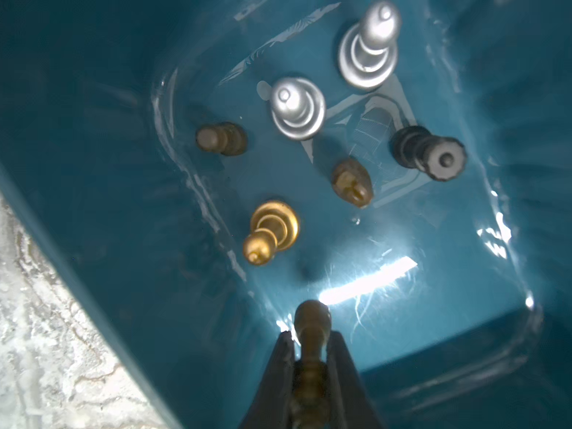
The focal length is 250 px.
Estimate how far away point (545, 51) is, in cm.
7.2
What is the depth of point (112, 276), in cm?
8.1
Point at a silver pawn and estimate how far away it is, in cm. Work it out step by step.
Location: (356, 61)
Edges: (352, 27), (395, 65)
Span in pixels = √((395 − 352)² + (65 − 27)²) = 57 px
True span ≈ 2.3 cm
Distance = focal length × true span ÷ span in pixels = 250 × 2.3 ÷ 57 = 10.1 cm
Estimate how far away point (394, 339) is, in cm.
13.9
